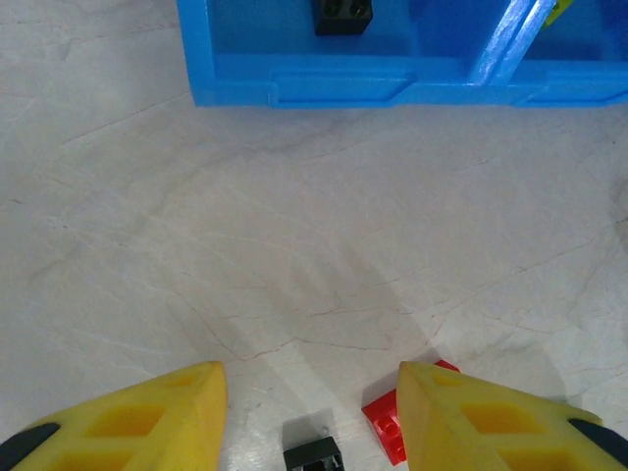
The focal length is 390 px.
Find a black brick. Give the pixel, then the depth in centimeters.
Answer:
(314, 456), 22.0 centimeters

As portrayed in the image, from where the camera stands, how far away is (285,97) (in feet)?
0.676

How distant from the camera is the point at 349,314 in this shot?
9.58 inches

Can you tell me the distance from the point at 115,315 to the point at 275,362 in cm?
9.6

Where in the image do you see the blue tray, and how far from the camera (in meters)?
(324, 90), 0.204 meters

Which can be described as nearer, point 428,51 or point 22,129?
point 22,129

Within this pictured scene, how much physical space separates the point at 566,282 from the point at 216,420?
280mm

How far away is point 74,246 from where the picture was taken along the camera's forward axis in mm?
214

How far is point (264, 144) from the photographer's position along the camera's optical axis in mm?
236

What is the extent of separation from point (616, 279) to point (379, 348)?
0.628ft

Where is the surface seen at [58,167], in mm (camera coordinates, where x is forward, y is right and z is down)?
(213, -140, -39)

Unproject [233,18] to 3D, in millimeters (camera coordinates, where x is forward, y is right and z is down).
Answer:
(232, -46, -133)

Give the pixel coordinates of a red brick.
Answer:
(392, 424)

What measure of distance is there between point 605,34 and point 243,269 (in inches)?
12.27

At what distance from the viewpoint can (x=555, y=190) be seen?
0.275 m

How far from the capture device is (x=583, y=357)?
276 mm

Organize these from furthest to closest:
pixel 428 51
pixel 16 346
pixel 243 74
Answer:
pixel 428 51 → pixel 16 346 → pixel 243 74

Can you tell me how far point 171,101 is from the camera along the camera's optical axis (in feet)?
0.740

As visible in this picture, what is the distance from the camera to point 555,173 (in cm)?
27.5

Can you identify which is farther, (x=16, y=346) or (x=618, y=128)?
(x=618, y=128)
